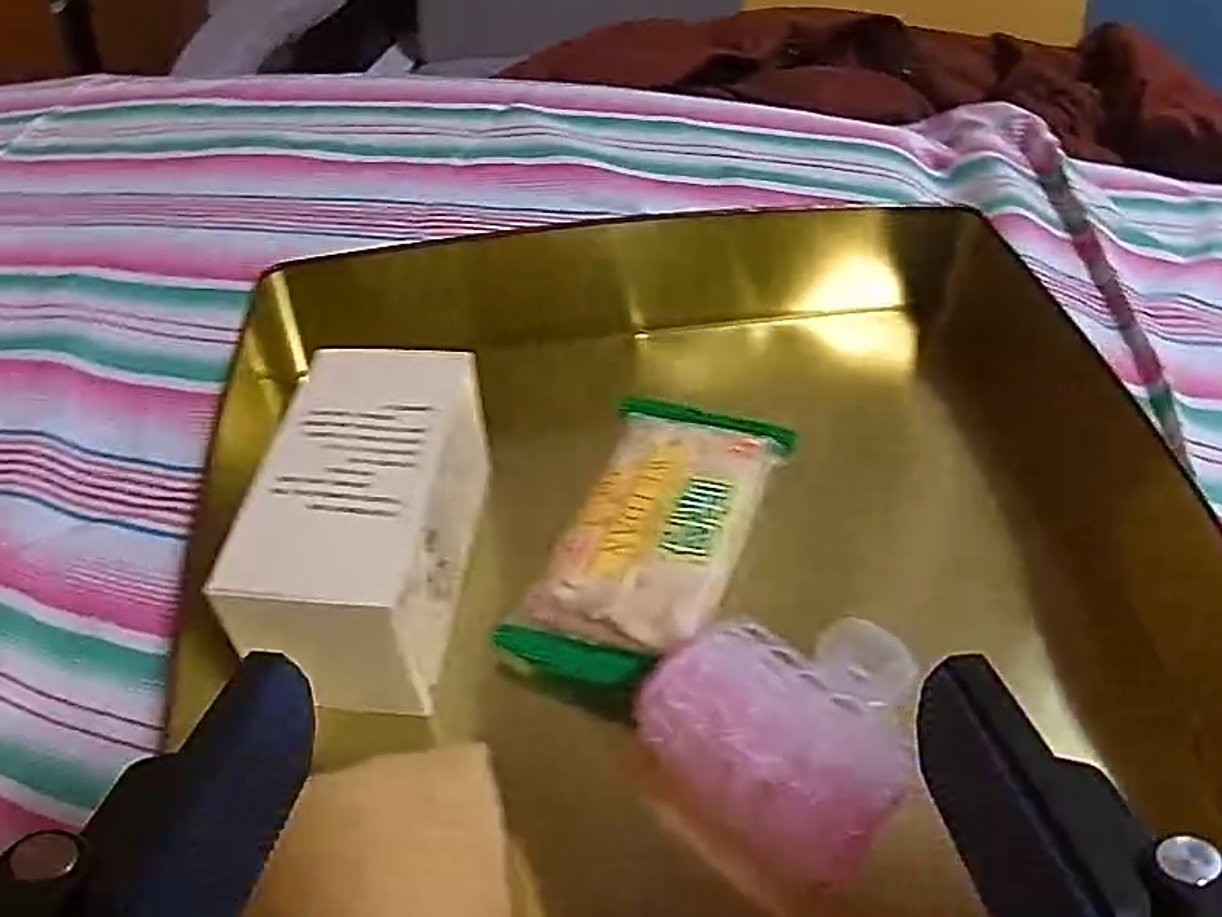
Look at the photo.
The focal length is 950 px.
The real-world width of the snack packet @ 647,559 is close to 0.049 m.
